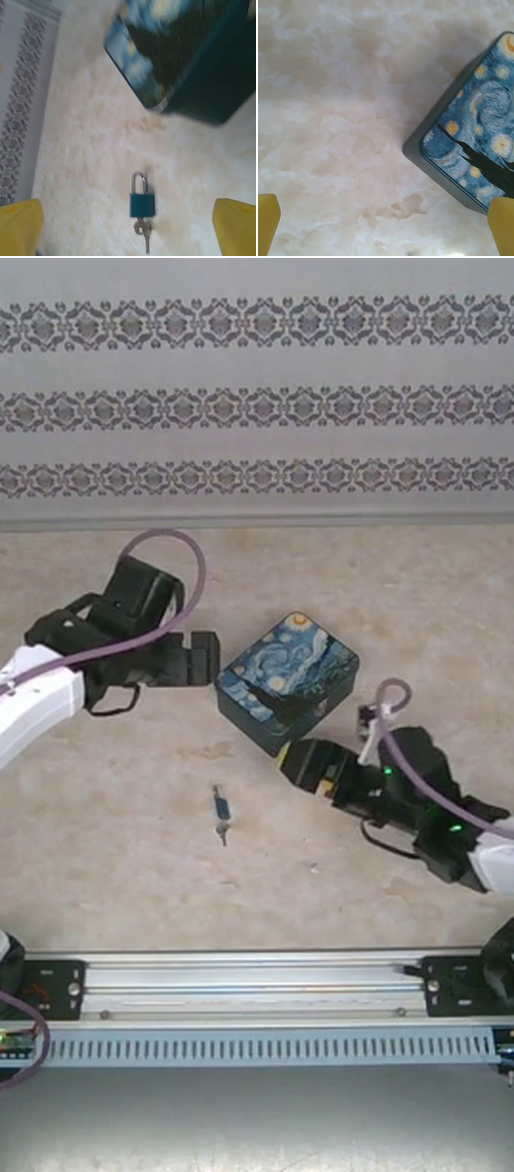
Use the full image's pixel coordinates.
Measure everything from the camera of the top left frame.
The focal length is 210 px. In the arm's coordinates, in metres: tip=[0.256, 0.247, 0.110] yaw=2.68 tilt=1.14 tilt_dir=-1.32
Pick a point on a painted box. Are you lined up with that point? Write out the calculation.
Painted box: at (185, 59)
Going straight down, the gripper lands at: (244, 203)
Error right in the image: about 0.018 m (as if seen from straight overhead; perspective puts the point's pixel left of the landing spot)
Error up in the image: about 0.079 m
Image right, in the arm's axes = (cos(yaw), sin(yaw)) = (cos(2.68), sin(2.68)) = (-0.895, 0.445)
Image up, in the arm's axes = (-sin(yaw), cos(yaw)) = (-0.445, -0.895)
Move = error right * image right + error up * image up = 0.018 * (-0.895, 0.445) + 0.079 * (-0.445, -0.895) = (-0.051, -0.063) m
Goal = tip + move = (0.256, 0.247) + (-0.051, -0.063) = (0.205, 0.184) m
Length of the move = sqrt((-0.051)^2 + (-0.063)^2) = 0.081 m
Lined up (within 0.02 m)? 0.081 >= 0.02, so no
